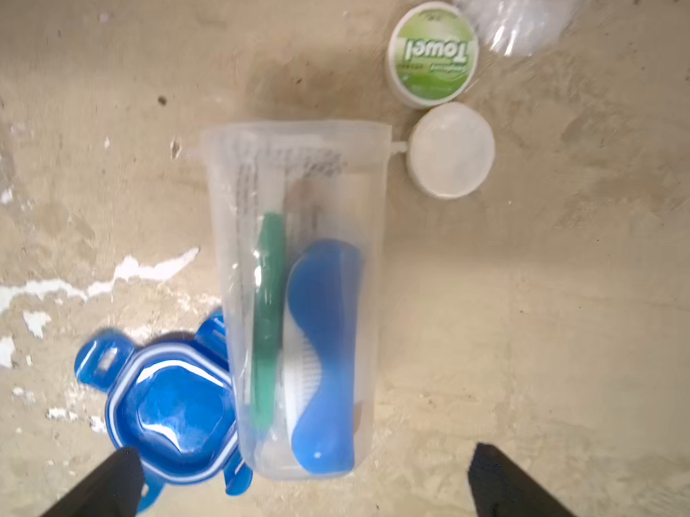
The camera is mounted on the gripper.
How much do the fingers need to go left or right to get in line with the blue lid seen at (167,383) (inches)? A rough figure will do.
Roughly 3 in to the left.
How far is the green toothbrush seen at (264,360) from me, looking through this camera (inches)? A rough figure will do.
Close to 5 in.
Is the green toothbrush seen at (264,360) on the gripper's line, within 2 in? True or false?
True
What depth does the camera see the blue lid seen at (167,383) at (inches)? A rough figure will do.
8 in, roughly.
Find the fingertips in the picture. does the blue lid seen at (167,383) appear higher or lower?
The blue lid seen at (167,383) is higher in the picture.
